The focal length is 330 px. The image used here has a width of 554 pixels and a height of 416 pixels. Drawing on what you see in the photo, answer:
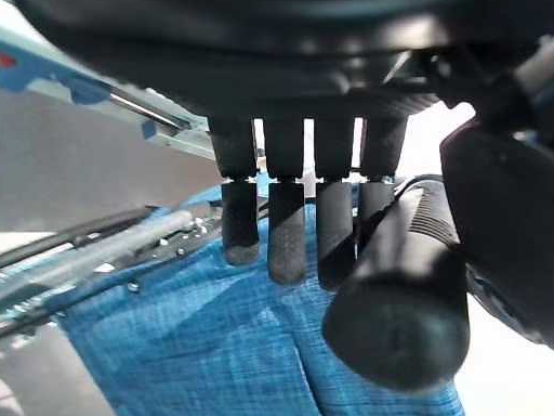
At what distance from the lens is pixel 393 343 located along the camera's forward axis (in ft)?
0.215

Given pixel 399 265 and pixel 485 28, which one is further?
pixel 399 265

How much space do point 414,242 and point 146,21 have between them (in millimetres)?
72

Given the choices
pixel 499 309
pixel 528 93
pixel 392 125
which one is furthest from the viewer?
pixel 392 125

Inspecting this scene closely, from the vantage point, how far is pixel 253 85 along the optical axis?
68 mm

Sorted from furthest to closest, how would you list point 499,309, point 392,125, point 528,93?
point 392,125 → point 499,309 → point 528,93

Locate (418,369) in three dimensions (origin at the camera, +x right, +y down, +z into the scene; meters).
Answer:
(0.029, 0.034, 0.064)

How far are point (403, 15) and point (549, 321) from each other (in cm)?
5.9

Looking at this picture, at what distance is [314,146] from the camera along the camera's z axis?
12.2 centimetres

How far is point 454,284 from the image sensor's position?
0.222ft

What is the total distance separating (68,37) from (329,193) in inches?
3.56

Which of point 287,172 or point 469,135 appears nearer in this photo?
point 469,135

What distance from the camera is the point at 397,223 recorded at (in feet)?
0.310

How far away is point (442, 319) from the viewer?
60 mm

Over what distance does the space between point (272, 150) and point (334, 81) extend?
0.063 metres

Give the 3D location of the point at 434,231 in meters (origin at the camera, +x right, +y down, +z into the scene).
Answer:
(0.044, 0.006, 0.087)

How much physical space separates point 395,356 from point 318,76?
0.059 m

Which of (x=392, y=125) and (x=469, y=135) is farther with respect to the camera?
(x=392, y=125)

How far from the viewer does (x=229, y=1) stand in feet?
0.166

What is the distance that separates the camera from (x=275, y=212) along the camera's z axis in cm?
13.5

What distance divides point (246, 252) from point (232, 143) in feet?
0.136

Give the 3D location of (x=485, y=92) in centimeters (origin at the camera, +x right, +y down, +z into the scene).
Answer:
(3.5, -1.9, 5.3)

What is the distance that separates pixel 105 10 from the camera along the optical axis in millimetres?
55
